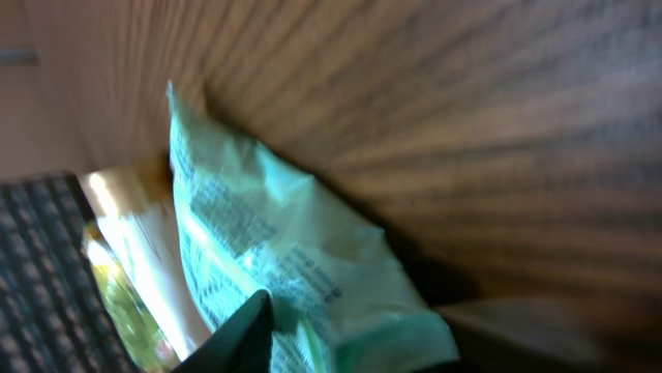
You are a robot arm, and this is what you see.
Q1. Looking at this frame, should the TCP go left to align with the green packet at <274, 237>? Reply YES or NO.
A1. YES

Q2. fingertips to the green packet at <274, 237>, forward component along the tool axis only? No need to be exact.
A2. 0.01 m

